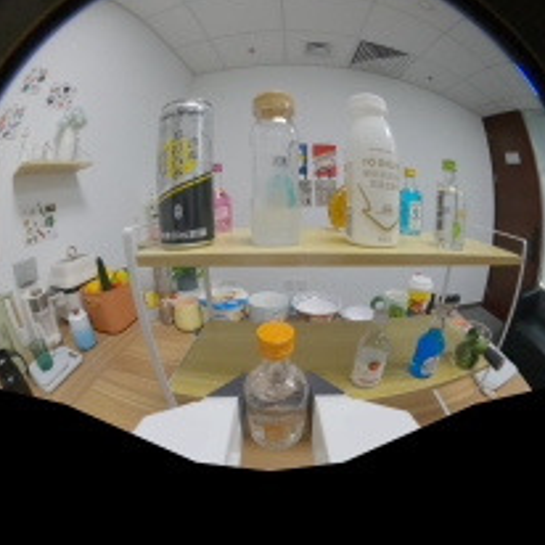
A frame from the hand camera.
Note to self: check how much farther the orange pot at column 109, row 308 is from the camera than the green cap at column 448, row 165. (Unit: centimeters) Tell me briefly.
Something like 39.5 centimetres.
The green cap at column 448, row 165 and the blue bottle at column 411, row 205: distance, in centimeters? Answer in a sentence.
It's about 10.1 centimetres.
Out of the rack at column 223, row 355 and pixel column 247, row 308, which is closer in? Answer in a sentence.
The rack at column 223, row 355 sits closer.
Depth-wise, the white bottle at column 374, row 170 or the blue bottle at column 411, row 205: which comes first? Tell me briefly.
The white bottle, I think.
Is pixel column 326, row 80 at a shallower depth than pixel column 297, row 215? Yes or no?
No
